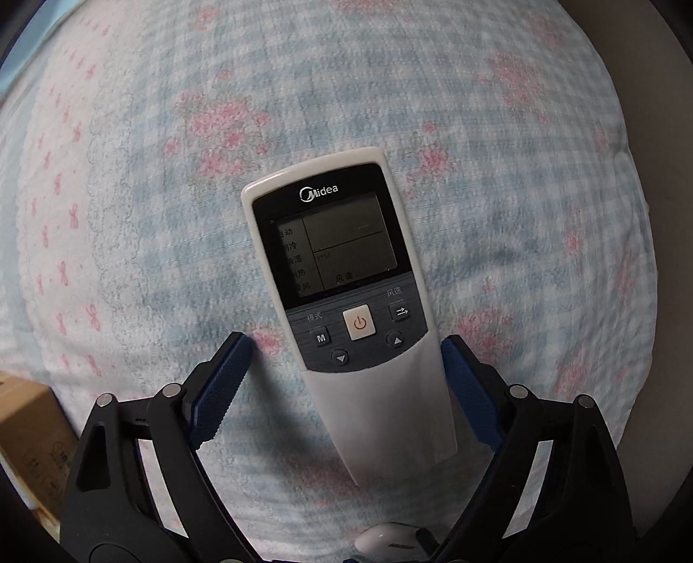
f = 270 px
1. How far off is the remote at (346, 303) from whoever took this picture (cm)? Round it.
9 centimetres
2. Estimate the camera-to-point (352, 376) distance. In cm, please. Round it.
10 centimetres
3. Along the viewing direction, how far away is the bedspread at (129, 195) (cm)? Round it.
9 centimetres
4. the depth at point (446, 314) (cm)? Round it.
11 centimetres
